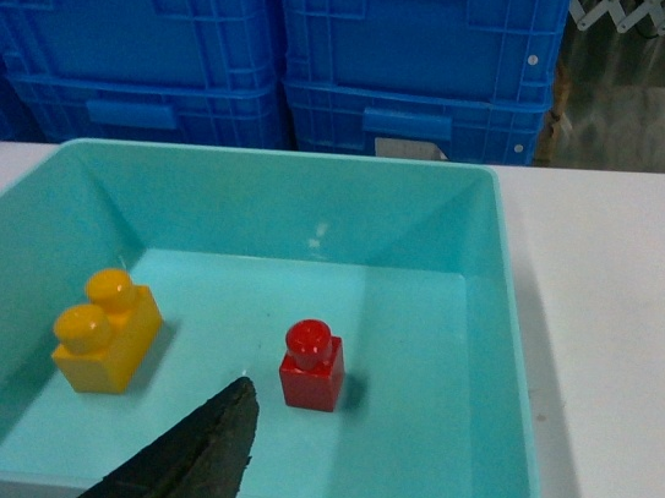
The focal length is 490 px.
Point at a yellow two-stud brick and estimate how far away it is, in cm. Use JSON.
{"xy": [107, 334], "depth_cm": 29.4}
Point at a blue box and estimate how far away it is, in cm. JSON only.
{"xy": [418, 16], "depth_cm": 50.6}
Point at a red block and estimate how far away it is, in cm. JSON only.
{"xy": [311, 366], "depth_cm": 28.4}
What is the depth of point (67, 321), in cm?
28.6
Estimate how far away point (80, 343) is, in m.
0.283
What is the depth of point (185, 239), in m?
0.407
